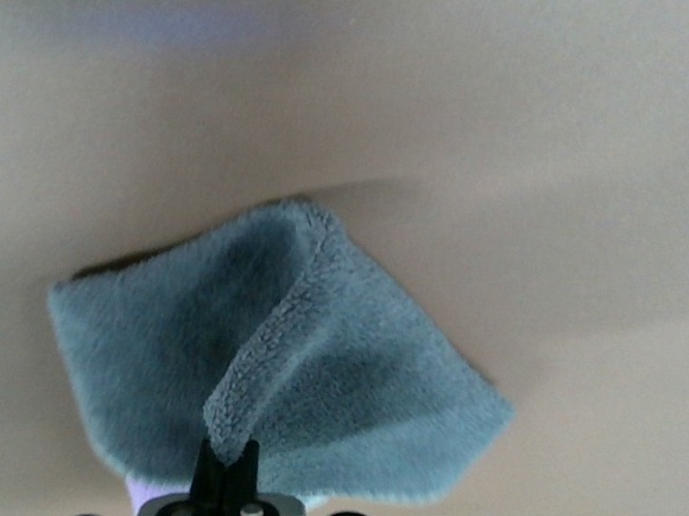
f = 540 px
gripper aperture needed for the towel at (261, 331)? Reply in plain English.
Probably around 11.8 cm.
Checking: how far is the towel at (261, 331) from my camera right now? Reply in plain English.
15.3 cm.
